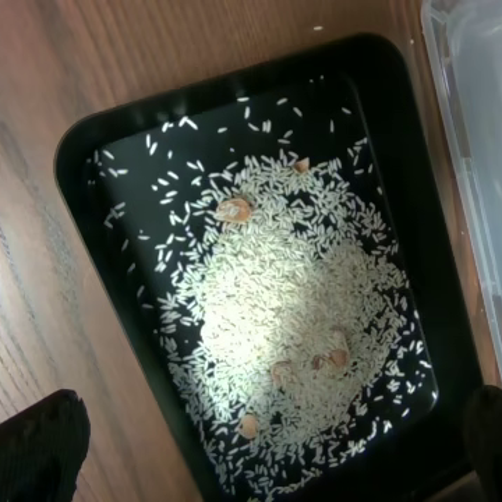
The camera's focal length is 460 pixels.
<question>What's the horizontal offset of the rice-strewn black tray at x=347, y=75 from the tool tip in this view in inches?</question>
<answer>1.8 in to the right</answer>
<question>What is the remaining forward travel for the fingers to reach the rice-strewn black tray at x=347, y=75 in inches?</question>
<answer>approximately 8.8 in</answer>
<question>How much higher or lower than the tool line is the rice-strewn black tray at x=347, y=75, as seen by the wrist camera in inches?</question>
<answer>1.9 in up</answer>
